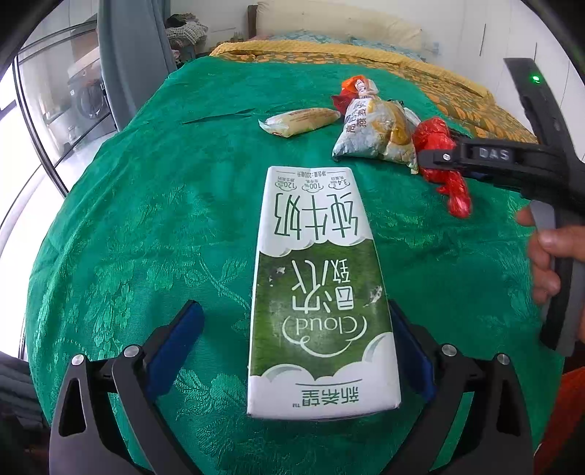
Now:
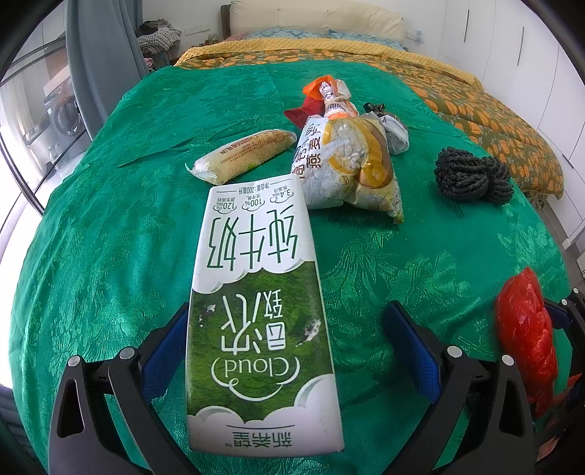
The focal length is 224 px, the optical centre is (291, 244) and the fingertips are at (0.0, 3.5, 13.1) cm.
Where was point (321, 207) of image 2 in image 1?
[363, 156]
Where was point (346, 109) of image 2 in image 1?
[377, 99]
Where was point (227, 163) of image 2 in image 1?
[294, 122]
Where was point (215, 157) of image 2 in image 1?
[285, 117]
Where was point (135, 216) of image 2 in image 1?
[211, 154]
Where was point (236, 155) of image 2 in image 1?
[299, 118]
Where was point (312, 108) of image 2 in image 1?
[350, 97]
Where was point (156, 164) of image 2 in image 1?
[223, 122]
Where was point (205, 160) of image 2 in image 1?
[277, 118]
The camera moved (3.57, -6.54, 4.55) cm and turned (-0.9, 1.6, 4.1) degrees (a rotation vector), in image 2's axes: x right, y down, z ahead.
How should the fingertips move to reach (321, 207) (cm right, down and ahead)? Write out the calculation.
In image 1: (363, 156)
Lens distortion: too large to triangulate
Depth ≈ 14.0 cm
Right of the camera = (x - centre x) · depth / focal length = (321 - 291) · 14.0 / 224 = 1.9 cm
Down from the camera = (y - centre y) · depth / focal length = (207 - 244) · 14.0 / 224 = -2.3 cm
Offset = (right, down, depth) - fingertips = (1.9, -2.3, 14.0) - (0.0, 3.5, 13.1) = (1.9, -5.8, 0.9) cm
Is that point where the fingertips would close? no
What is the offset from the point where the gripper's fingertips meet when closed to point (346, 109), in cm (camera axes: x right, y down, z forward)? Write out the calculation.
In image 1: (377, 99)
Lens distortion: too large to triangulate
Depth ≈ 18.1 cm
Right of the camera ≈ 5.3 cm
Down from the camera ≈ -13.0 cm
Offset = (right, down, depth) - fingertips = (5.3, -13.0, 18.1) - (0.0, 3.5, 13.1) = (5.3, -16.5, 5.0) cm
Is that point where the fingertips would close? no
